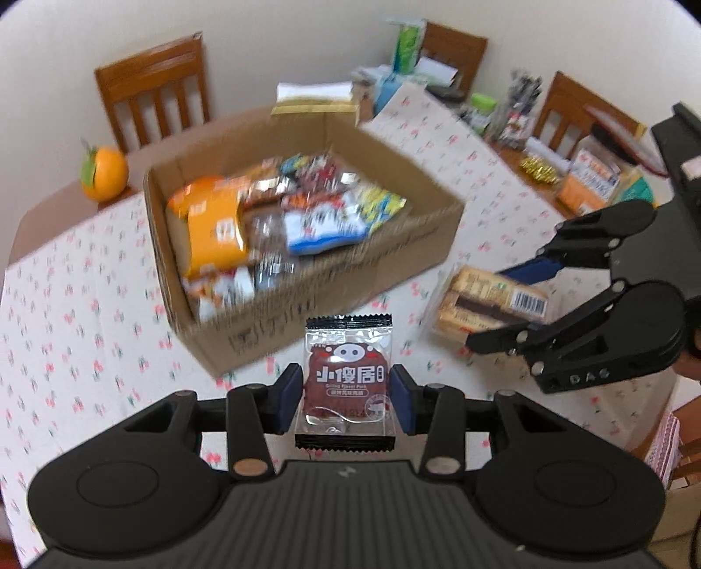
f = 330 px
- camera depth of the point at column 363, row 25: 106.1 cm
- farther object (the point at column 250, row 374 | the point at column 145, row 155): The point at column 145, row 155
- camera range to the point at column 616, row 336: 11.1 cm
- depth reading for the point at column 345, row 403: 14.8 cm
